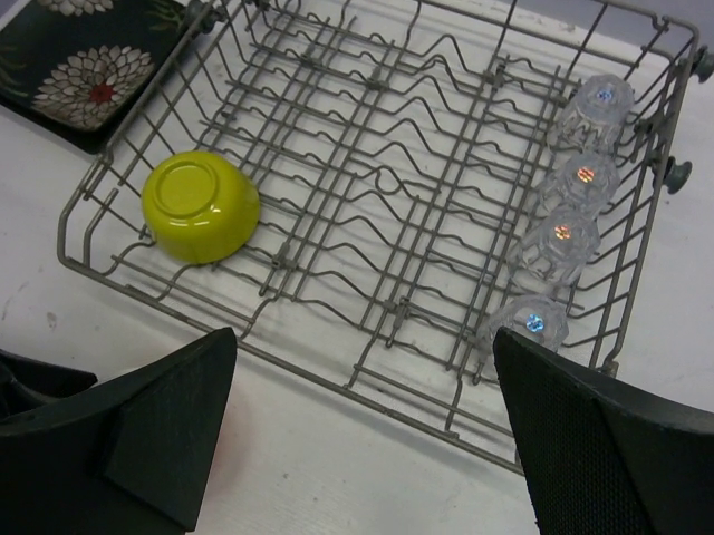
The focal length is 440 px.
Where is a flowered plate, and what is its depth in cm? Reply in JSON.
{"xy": [78, 58], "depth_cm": 49.9}
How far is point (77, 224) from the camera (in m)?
0.455
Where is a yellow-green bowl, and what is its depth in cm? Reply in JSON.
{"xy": [199, 203], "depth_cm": 38.9}
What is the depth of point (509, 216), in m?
0.443
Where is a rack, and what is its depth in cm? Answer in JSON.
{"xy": [385, 125], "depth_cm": 47.9}
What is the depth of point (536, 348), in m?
0.122
